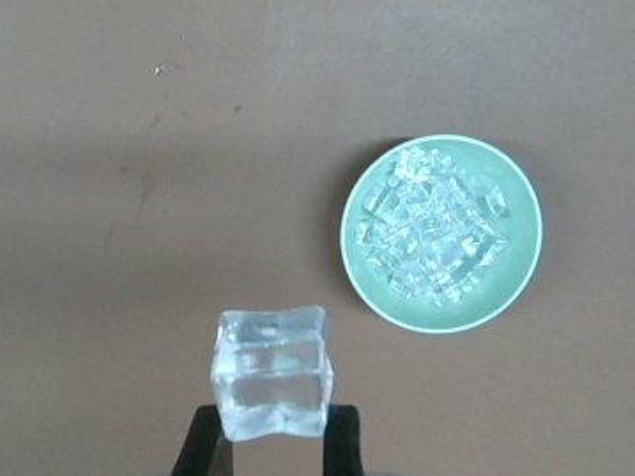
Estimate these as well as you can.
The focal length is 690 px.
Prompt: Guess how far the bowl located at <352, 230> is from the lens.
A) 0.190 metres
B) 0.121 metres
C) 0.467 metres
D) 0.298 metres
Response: C) 0.467 metres

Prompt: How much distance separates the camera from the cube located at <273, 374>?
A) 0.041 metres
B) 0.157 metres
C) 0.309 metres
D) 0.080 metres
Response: B) 0.157 metres

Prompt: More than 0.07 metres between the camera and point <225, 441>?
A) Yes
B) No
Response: A) Yes

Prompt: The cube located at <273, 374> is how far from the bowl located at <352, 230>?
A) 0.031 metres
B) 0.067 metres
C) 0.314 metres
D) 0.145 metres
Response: C) 0.314 metres

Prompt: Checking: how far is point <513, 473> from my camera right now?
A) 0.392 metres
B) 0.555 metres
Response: B) 0.555 metres

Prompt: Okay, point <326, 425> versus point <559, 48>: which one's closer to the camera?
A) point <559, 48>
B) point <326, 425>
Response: B) point <326, 425>

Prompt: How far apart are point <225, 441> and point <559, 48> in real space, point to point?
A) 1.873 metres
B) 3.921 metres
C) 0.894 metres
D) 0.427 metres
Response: D) 0.427 metres

